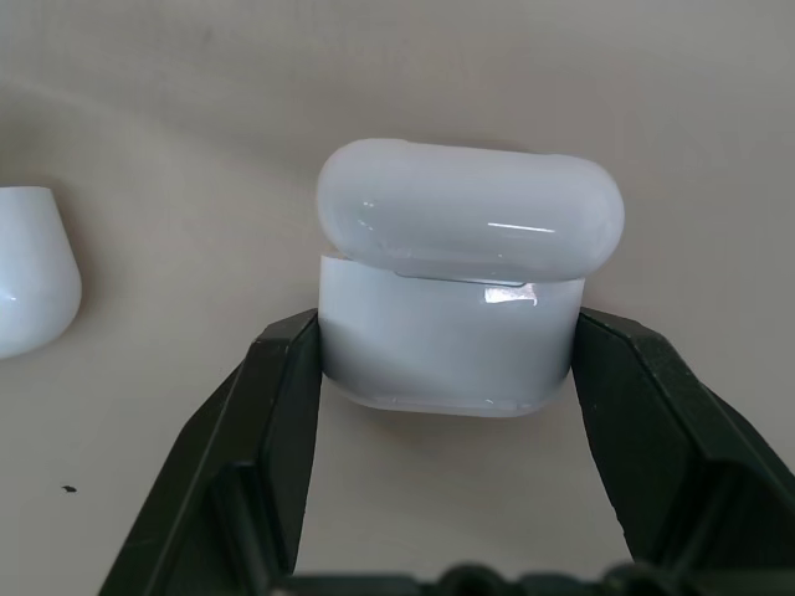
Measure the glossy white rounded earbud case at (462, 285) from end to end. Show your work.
Actual span: about 4.7 cm
Endpoints: (450, 412), (476, 149)
Span in the image = sqrt((476 - 450)^2 + (412 - 149)^2) = 264 px
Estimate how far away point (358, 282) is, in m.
0.088
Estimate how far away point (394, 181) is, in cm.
7.8
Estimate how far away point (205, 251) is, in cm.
9.8
